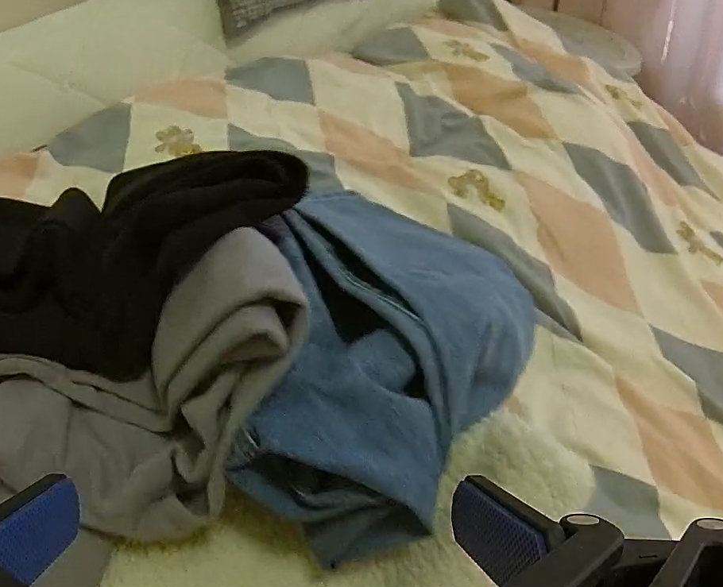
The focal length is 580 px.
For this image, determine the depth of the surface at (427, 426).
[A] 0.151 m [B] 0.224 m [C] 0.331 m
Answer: C
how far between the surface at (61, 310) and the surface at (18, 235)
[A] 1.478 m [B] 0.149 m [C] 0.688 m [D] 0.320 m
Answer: B
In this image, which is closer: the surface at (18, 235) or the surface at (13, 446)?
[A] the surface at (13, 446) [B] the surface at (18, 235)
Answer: A
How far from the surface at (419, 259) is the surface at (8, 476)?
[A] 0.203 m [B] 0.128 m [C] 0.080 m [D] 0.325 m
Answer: D
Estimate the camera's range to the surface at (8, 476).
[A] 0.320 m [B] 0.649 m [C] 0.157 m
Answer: A
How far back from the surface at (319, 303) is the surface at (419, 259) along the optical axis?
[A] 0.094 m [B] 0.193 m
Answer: A
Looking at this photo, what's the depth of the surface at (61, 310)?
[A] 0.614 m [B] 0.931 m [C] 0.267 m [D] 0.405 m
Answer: D
